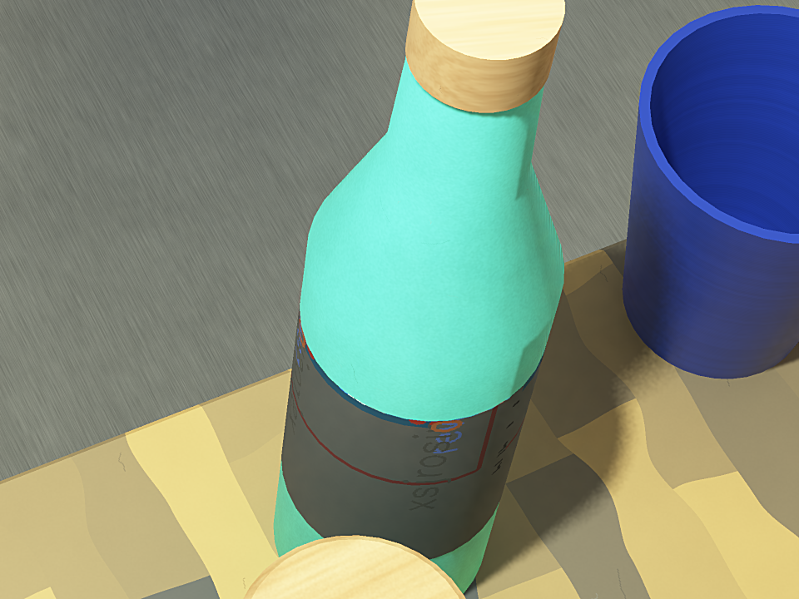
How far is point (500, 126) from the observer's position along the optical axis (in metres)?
0.47

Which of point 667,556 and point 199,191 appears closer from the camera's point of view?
point 667,556

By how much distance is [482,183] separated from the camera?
1.586 feet

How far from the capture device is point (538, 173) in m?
1.54

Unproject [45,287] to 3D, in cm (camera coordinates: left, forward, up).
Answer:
(22.2, 145.5, 0.8)

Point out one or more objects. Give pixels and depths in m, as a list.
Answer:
- cup (740,164): 0.694 m

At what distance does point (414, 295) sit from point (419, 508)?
8.7 cm

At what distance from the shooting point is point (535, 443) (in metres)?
0.67

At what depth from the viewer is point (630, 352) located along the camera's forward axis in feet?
2.27

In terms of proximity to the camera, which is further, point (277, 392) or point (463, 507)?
point (277, 392)

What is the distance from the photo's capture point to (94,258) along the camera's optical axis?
4.822ft

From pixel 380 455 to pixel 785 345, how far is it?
17.1 cm

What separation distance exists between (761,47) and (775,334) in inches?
3.22

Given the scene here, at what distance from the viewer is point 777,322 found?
65.3cm

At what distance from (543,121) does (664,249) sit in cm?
93.1

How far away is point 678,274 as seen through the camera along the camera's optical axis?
64.4 centimetres

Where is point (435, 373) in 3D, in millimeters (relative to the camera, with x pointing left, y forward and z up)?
(-8, 519, -17)

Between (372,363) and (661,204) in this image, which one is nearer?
(372,363)
